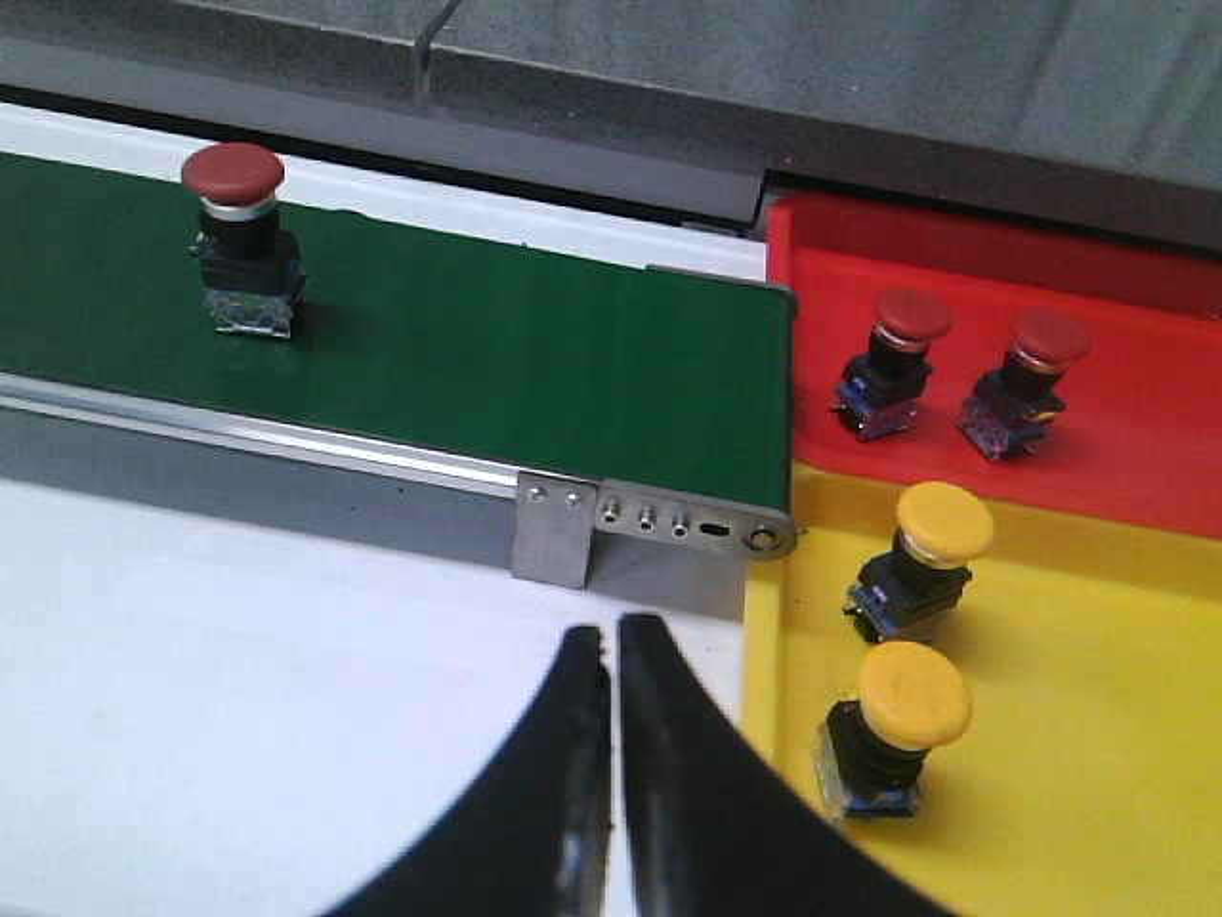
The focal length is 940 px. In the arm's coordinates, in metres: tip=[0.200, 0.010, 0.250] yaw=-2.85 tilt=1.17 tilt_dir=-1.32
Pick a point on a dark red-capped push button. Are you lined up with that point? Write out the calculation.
Dark red-capped push button: pixel (235, 235)
Where the gripper would land if it went straight down: below the image
Gap right in the image ≈ -0.141 m
Gap up in the image ≈ 0.265 m
Image right, in the arm's axes = (cos(yaw), sin(yaw)) = (cos(-2.85), sin(-2.85)) = (-0.958, -0.287)
Image up, in the arm's axes = (-sin(yaw), cos(yaw)) = (0.287, -0.958)
Move = gap right × image right + gap up × image up = -0.141 × (-0.958, -0.287) + 0.265 × (0.287, -0.958) = (0.211, -0.213) m
New position = tip + move = (0.200, 0.010) + (0.211, -0.213) = (0.411, -0.203) m
Distance to move = √(0.211² + (-0.213)²) = 0.300 m
Lined up (within 0.02 m)? 0.300 ≥ 0.02, so no
